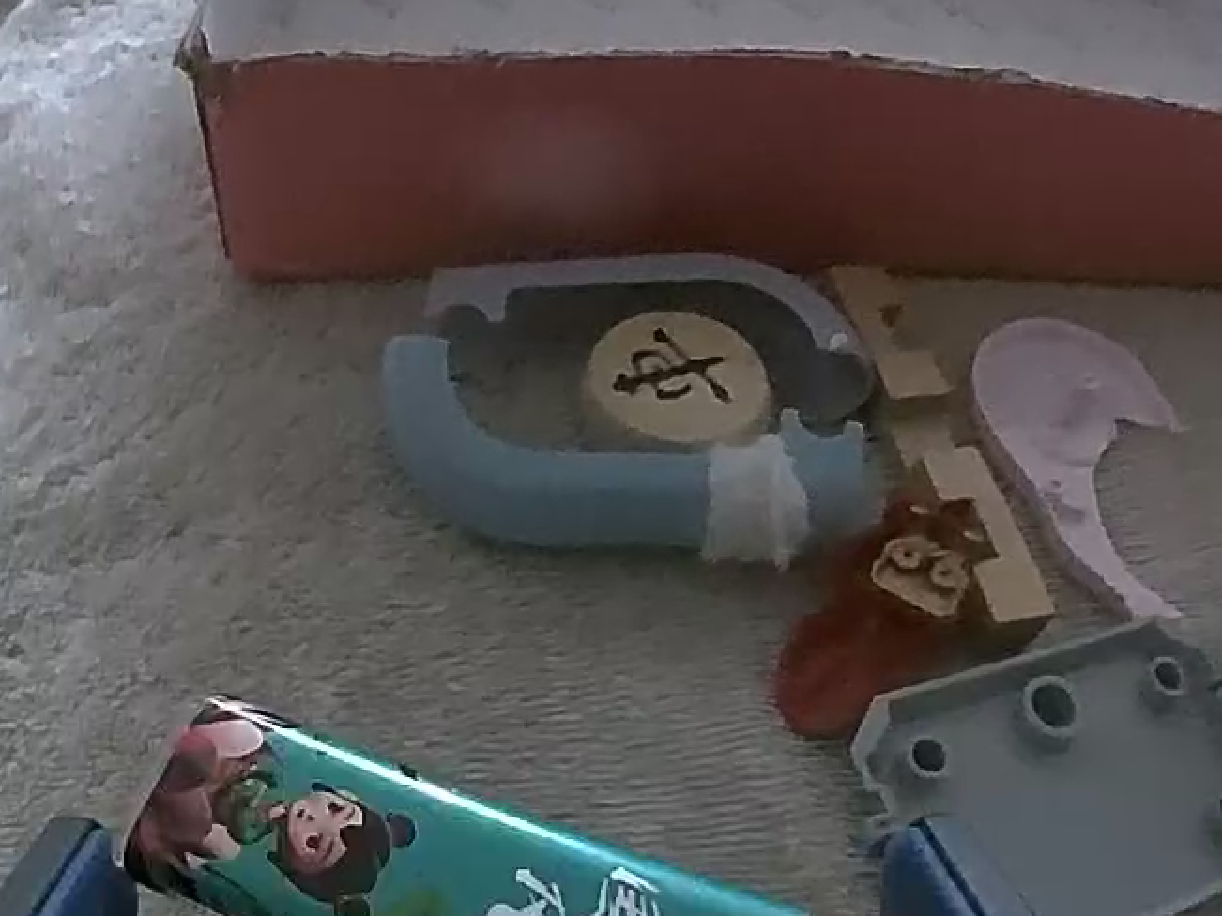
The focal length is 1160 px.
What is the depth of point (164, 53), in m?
0.26
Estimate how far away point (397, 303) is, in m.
0.20
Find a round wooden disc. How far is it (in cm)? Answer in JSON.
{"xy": [663, 374], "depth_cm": 18.1}
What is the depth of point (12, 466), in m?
0.18
